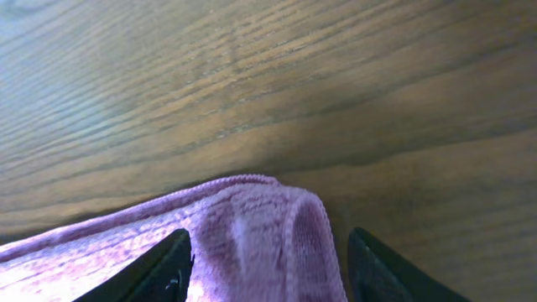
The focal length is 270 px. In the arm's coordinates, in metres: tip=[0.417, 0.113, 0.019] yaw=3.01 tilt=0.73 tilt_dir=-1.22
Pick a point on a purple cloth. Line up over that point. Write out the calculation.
Purple cloth: at (254, 221)
Spot straight below the gripper: (266, 249)
Offset right in the image: about -0.004 m
Offset up in the image: about 0.010 m
Image right, in the arm's axes = (cos(yaw), sin(yaw)) = (cos(3.01), sin(3.01)) = (-0.991, 0.131)
Image up, in the arm's axes = (-sin(yaw), cos(yaw)) = (-0.131, -0.991)
Move = offset right * image right + offset up * image up = -0.004 * (-0.991, 0.131) + 0.010 * (-0.131, -0.991) = (0.003, -0.010) m
Target = tip + move = (0.417, 0.113) + (0.003, -0.010) = (0.420, 0.103) m
Length of the move = sqrt(0.003^2 + (-0.010)^2) = 0.010 m
Lined up before moving (within 0.02 m)? 0.010 < 0.02, so yes
